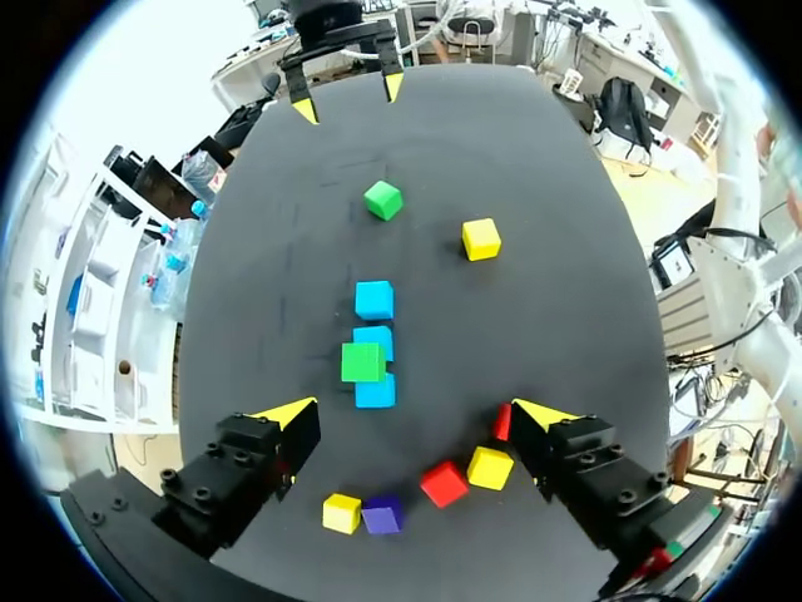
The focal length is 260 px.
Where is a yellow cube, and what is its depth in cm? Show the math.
Pixel: (480, 235)
Opposite edges: (478, 219), (485, 259)
Size in the image = √((485 − 478)² + (259 − 219)²) = 41 px
Physical size ≈ 4.1 cm
Distance = focal length × physical size / size in the image = 260 × 4.1 / 41 = 26.0 cm
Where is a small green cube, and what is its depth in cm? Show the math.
Pixel: (364, 358)
Opposite edges: (363, 344), (363, 381)
Size in the image = 381 − 344 = 37 px
Physical size ≈ 2.9 cm
Distance = focal length × physical size / size in the image = 260 × 2.9 / 37 = 20.4 cm
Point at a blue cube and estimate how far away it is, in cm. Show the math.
Pixel: (374, 295)
Opposite edges: (374, 281), (374, 319)
Size in the image = 319 − 281 = 38 px
Physical size ≈ 3.5 cm
Distance = focal length × physical size / size in the image = 260 × 3.5 / 38 = 23.9 cm
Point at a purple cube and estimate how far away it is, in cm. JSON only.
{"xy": [382, 519], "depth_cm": 18.0}
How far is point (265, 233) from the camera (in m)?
0.322
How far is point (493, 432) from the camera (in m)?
0.221
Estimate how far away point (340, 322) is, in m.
0.270
